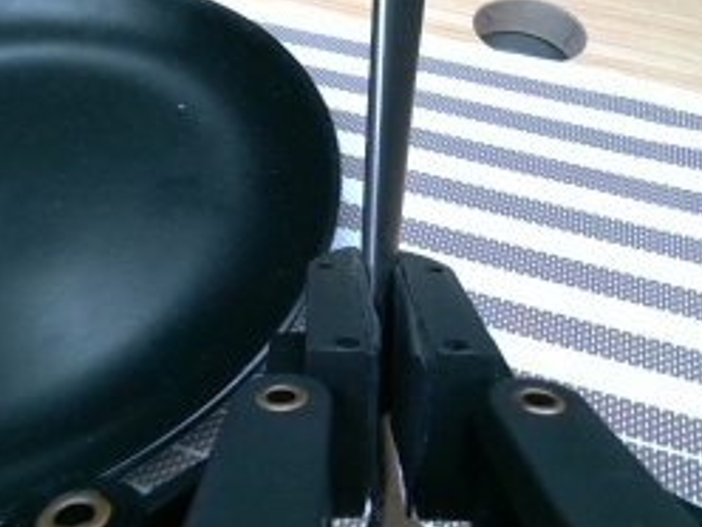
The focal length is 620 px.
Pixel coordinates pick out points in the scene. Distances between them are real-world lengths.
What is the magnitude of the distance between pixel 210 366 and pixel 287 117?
0.297ft

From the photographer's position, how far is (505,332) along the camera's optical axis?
0.597 feet

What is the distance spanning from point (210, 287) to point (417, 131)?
104 millimetres

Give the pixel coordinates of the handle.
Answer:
(394, 100)

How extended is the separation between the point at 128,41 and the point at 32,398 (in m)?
0.14

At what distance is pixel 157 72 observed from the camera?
22.4 cm

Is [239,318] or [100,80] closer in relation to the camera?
[239,318]

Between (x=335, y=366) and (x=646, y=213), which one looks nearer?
(x=335, y=366)

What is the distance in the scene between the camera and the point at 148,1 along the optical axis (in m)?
0.23

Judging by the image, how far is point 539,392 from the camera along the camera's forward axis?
0.241ft

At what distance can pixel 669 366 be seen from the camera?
0.18 m

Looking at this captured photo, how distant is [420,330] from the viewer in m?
0.08

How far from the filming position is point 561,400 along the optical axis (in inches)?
2.83

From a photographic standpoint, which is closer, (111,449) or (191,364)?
(111,449)

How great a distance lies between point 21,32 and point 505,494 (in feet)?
0.79

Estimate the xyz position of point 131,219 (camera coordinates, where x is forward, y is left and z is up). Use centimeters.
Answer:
(18.8, 6.8, 1.4)

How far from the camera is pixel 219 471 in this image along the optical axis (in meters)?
0.06

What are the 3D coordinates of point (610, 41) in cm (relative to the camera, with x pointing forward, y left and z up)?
(27.8, -11.4, 9.8)
